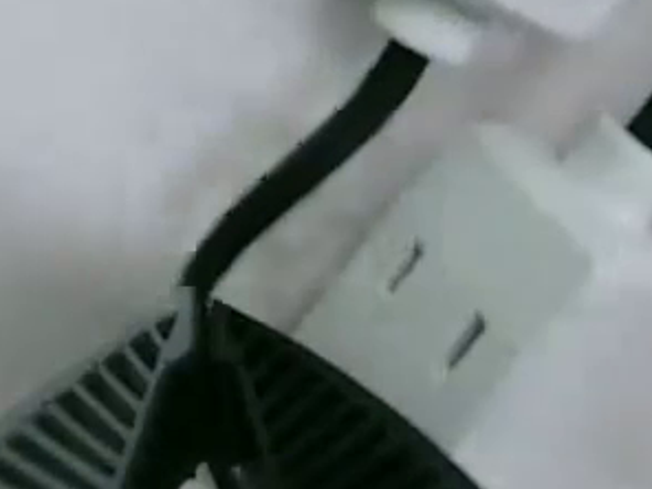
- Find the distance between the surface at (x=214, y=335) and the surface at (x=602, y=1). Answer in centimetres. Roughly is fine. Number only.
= 6
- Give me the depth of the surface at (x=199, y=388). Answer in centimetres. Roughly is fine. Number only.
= 11
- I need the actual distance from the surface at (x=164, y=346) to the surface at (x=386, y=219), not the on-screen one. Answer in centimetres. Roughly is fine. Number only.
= 3
